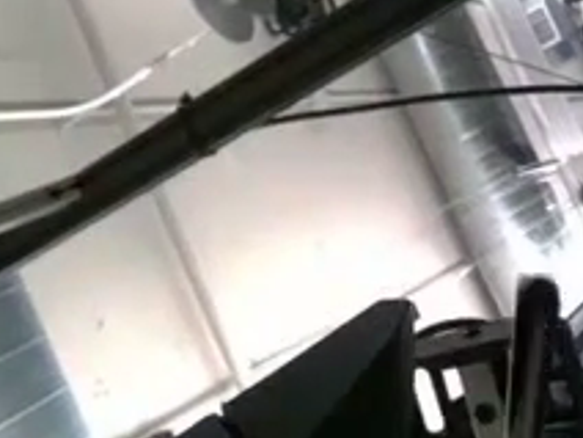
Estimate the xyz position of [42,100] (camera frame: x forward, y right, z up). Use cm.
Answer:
(311.2, -77.1, 38.6)

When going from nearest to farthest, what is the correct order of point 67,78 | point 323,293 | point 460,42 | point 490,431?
point 490,431, point 67,78, point 323,293, point 460,42

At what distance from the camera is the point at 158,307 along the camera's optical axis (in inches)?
120.27

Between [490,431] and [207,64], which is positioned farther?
[207,64]

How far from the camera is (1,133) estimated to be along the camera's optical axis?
2.994 metres

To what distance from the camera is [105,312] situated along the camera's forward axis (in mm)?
2923

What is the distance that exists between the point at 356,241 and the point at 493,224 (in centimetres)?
91.0

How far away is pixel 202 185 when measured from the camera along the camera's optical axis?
3299mm

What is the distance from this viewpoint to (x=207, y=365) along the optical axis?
3.117 meters

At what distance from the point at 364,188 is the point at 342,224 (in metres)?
0.239

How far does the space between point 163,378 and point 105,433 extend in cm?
25.7

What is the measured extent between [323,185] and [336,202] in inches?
3.61

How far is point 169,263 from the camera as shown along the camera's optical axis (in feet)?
10.238

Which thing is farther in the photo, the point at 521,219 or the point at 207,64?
the point at 521,219

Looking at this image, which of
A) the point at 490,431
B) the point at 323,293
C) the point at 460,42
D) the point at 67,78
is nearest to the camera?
the point at 490,431

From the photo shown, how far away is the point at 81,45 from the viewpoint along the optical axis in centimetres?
326.0

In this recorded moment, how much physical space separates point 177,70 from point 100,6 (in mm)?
347

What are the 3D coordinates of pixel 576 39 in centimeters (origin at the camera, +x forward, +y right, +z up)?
(475.7, 157.9, 100.2)

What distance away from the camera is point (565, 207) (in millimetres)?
4547

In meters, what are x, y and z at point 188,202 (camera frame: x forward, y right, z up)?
(3.233, -0.332, 0.061)

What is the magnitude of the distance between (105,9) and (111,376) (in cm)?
131.1

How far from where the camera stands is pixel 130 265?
9.919 ft
